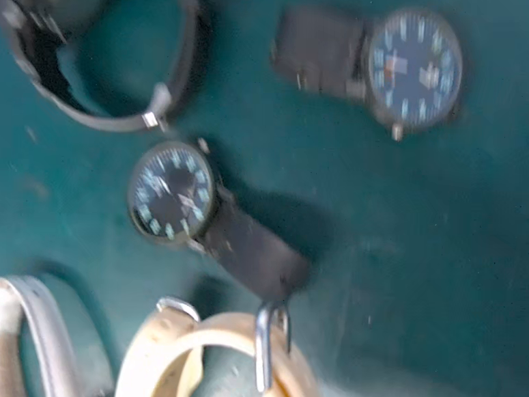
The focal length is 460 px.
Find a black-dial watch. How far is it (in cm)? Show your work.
Pixel: (388, 63)
Endpoints: (274, 70), (461, 76)
Span in the image = sqrt((461 - 274)^2 + (76 - 70)^2) = 187 px
Actual span ≈ 7.2 cm
Distance from the camera = focal length * actual span / span in the image = 460 * 7.2 / 187 = 17.7 cm
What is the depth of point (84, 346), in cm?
19.9
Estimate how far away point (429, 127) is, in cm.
18.7
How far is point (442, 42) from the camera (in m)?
0.17
